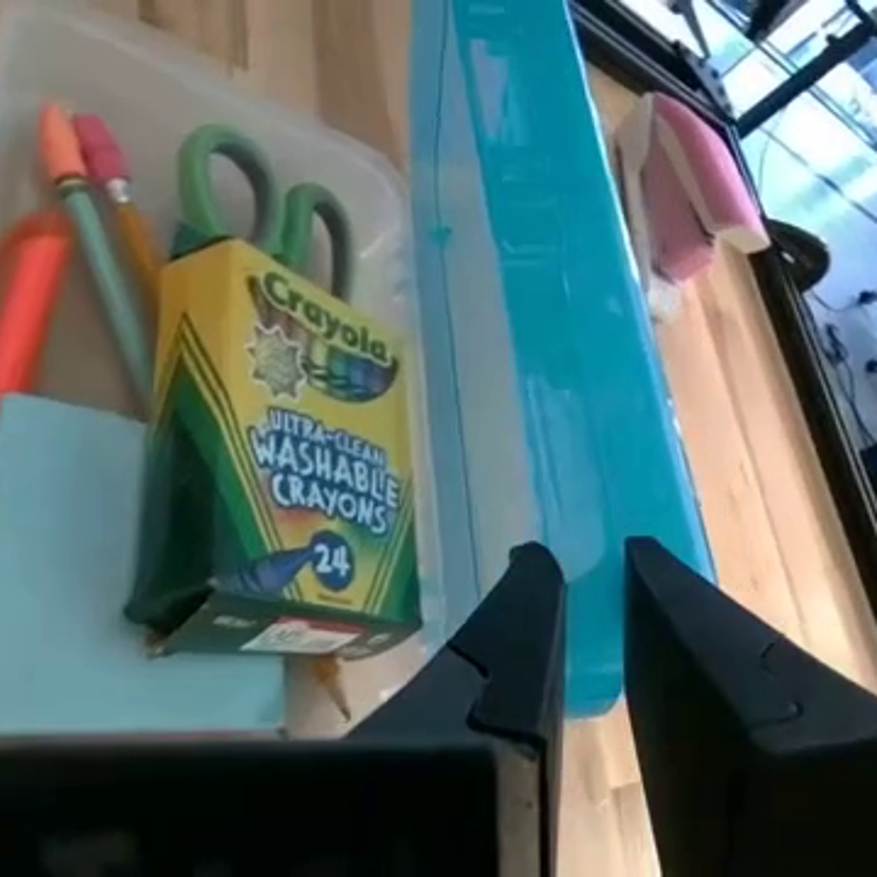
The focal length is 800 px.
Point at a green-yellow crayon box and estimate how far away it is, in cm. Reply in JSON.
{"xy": [278, 544], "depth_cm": 19.0}
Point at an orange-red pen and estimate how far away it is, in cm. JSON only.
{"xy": [35, 244], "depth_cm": 22.7}
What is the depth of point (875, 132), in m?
4.788
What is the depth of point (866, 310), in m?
3.663
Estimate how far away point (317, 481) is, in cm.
20.5
